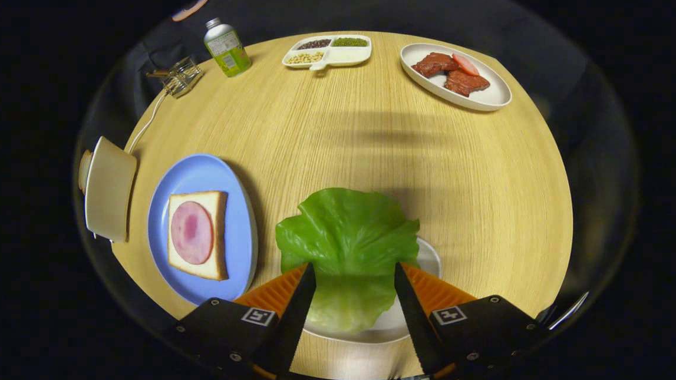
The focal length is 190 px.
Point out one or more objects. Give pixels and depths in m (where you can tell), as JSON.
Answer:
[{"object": "bread", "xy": [215, 202], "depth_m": 0.183}, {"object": "ham slice", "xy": [191, 233]}, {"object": "white tray", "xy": [427, 255], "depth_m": 0.149}, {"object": "leafy greens", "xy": [348, 235], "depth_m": 0.142}, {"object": "round desk", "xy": [350, 135], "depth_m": 0.212}, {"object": "toaster", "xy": [110, 188]}]

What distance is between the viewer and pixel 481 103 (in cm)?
17.5

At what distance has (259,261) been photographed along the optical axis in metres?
0.18

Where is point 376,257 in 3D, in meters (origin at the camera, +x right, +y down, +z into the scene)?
(0.029, 0.060, 0.139)

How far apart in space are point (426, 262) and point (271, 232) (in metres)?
0.15

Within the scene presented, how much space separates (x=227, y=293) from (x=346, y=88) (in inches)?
13.08

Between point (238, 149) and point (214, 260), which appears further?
point (238, 149)

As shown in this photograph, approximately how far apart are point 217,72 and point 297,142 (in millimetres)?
388

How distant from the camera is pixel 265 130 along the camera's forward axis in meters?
0.23

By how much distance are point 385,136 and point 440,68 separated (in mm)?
182

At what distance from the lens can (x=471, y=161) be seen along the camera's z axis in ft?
0.61

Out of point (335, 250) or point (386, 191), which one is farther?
point (386, 191)

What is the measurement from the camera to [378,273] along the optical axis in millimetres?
137

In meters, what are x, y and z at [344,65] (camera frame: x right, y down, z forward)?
(0.005, -0.228, 0.249)

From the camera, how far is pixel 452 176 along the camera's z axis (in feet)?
0.60

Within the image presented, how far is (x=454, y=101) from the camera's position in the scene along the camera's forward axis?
197mm

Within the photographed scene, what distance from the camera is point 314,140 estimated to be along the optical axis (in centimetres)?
21.6

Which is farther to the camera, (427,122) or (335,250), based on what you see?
(427,122)
